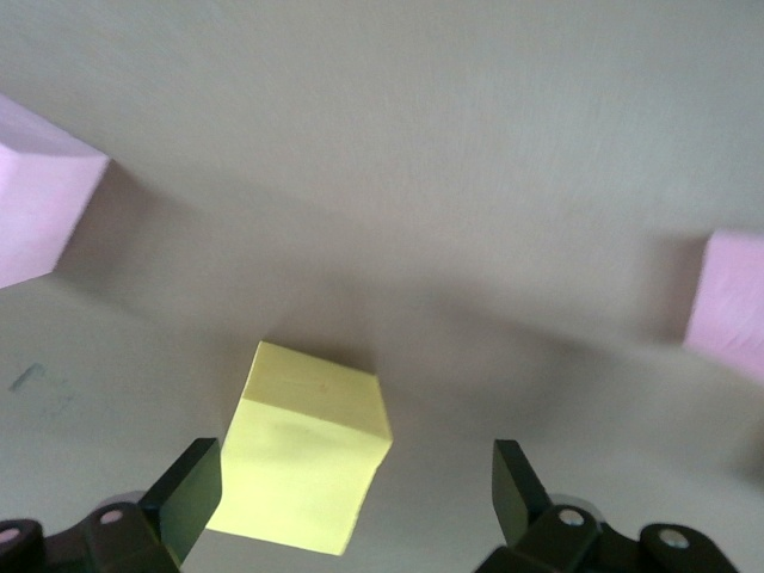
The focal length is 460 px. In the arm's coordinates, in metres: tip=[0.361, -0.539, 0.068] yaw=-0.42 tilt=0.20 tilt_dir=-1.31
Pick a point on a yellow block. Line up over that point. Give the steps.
Yellow block: pixel (308, 438)
Where the gripper would land: (354, 444)
Gap right in the picture: about -0.017 m
Gap up in the picture: about 0.003 m
Picture right, in the arm's axes = (cos(yaw), sin(yaw)) = (cos(-0.42), sin(-0.42)) = (0.913, -0.408)
Picture up, in the arm's axes = (-sin(yaw), cos(yaw)) = (0.408, 0.913)
Move = gap right * picture right + gap up * picture up = -0.017 * (0.913, -0.408) + 0.003 * (0.408, 0.913) = (-0.014, 0.010) m
New position = tip + move = (0.361, -0.539) + (-0.014, 0.010) = (0.347, -0.529) m
Distance to move = sqrt((-0.014)^2 + 0.010^2) = 0.017 m
Lined up already (within 0.02 m)? 0.017 < 0.02, so yes
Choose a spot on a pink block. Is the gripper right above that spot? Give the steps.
Pink block: pixel (725, 331)
Where the gripper would land: (354, 444)
Gap right in the picture: about 0.194 m
Gap up in the picture: about 0.020 m
Picture right, in the arm's axes = (cos(yaw), sin(yaw)) = (cos(-0.42), sin(-0.42)) = (0.913, -0.408)
Picture up, in the arm's axes = (-sin(yaw), cos(yaw)) = (0.408, 0.913)
Move = gap right * picture right + gap up * picture up = 0.194 * (0.913, -0.408) + 0.020 * (0.408, 0.913) = (0.185, -0.061) m
New position = tip + move = (0.361, -0.539) + (0.185, -0.061) = (0.546, -0.600) m
Distance to move = sqrt(0.185^2 + (-0.061)^2) = 0.195 m
Lined up (within 0.02 m)? 0.195 >= 0.02, so no
